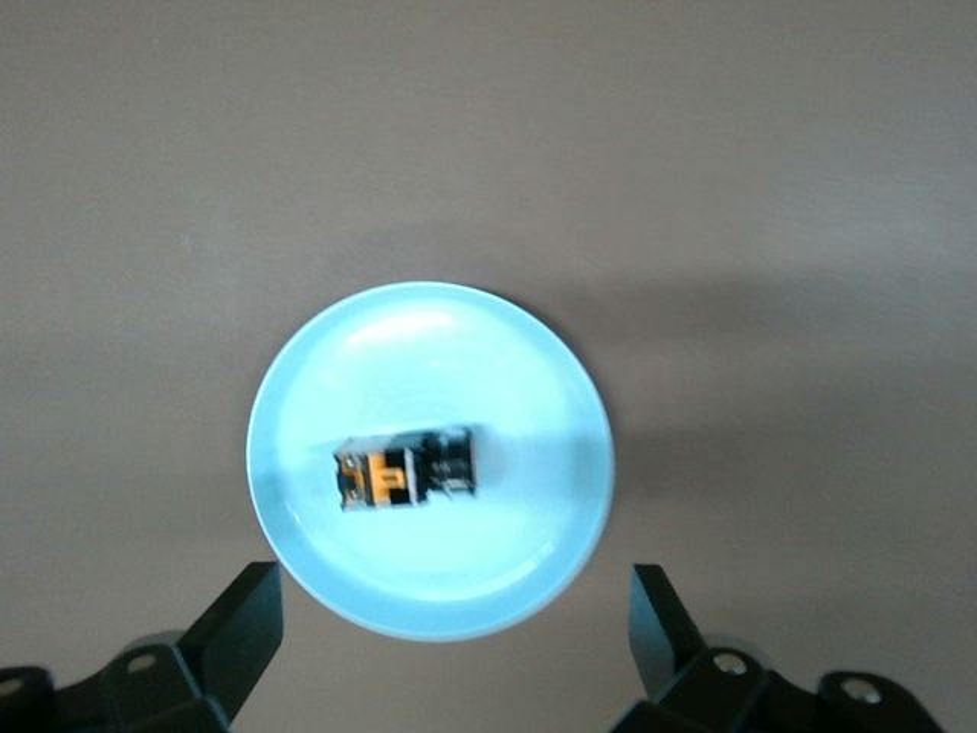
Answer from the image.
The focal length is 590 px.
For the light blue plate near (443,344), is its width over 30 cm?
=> No
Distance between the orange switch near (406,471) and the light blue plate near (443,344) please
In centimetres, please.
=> 6.6
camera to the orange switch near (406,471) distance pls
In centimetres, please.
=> 28.1
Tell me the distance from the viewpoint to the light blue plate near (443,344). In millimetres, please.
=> 300
